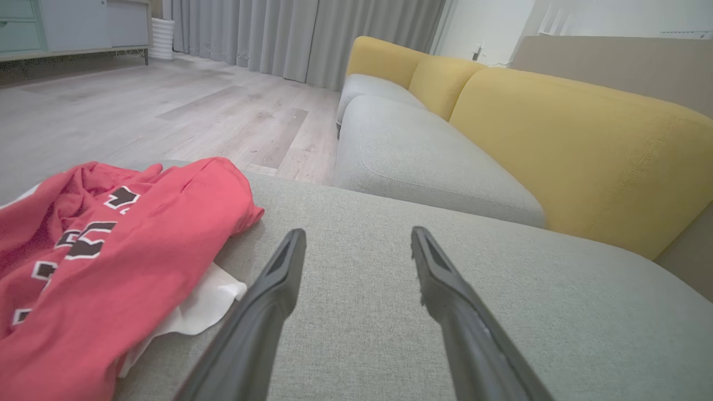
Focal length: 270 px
How far away does point <447, 231> sit from the point where this was shot?
A) 4.5 centimeters B) 9.3 centimeters C) 19.4 centimeters D) 40.4 centimeters
Answer:
D) 40.4 centimeters
How far is it from point <98, 282> over to point <607, 65>?
A) 73.6 centimeters B) 157.8 centimeters
Answer:
B) 157.8 centimeters
I'd like to know how much farther point <243, 254> is than point <98, 282> from where the camera is.
A) 31.3 centimeters B) 49.9 centimeters C) 12.3 centimeters D) 19.6 centimeters
Answer:
C) 12.3 centimeters
Depth of point <320, 282> from the viewer?
A) 56.8 centimeters B) 26.2 centimeters
Answer:
B) 26.2 centimeters
Tell me which of point <607, 65> and point <599, 328> is more distant from the lens.
A) point <599, 328> B) point <607, 65>
Answer:
B) point <607, 65>
Please tell me the depth of point <583, 242> as seen from the camera.
A) 53.3 centimeters B) 172.5 centimeters C) 95.9 centimeters D) 310.3 centimeters
Answer:
A) 53.3 centimeters
